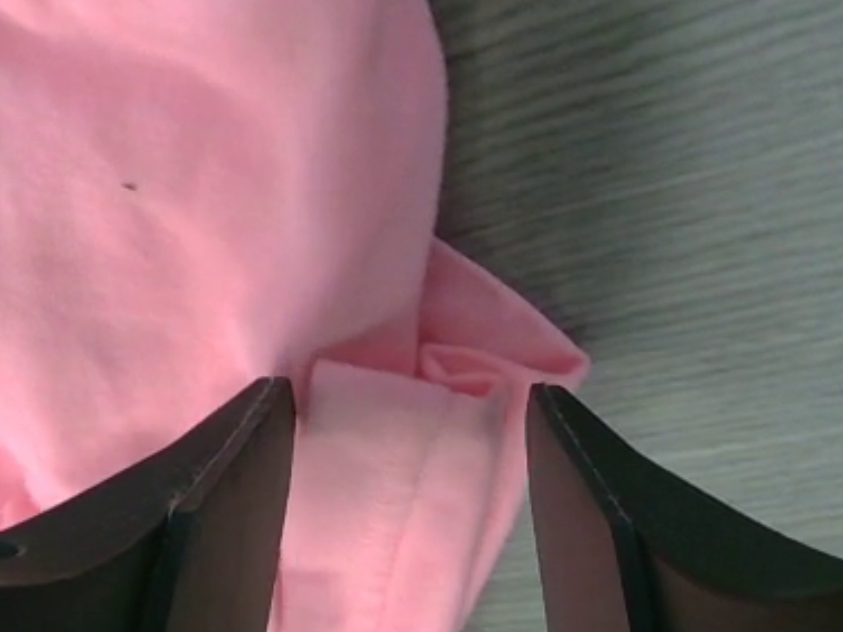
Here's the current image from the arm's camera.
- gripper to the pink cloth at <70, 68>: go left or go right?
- Pretty sure it's left.
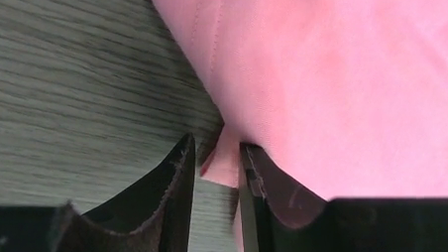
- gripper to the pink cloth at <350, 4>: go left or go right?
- Pretty sure it's right.
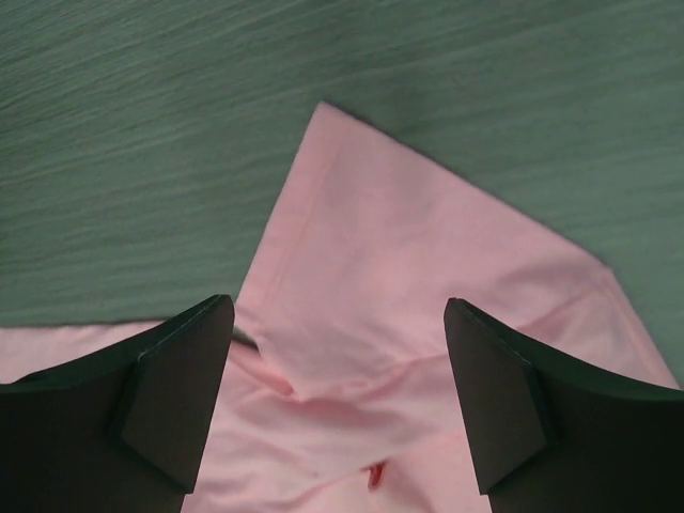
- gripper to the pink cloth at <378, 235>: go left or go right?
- Pretty sure it's right.
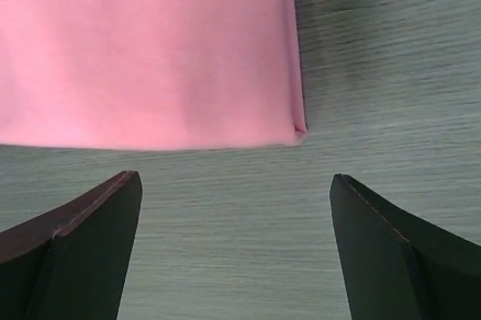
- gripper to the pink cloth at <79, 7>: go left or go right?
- Pretty sure it's left.
